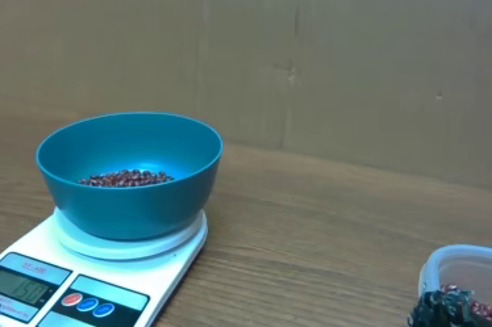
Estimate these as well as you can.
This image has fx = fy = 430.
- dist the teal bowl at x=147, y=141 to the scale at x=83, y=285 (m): 0.18
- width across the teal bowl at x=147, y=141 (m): 0.14
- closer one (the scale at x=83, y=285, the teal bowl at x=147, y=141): scale
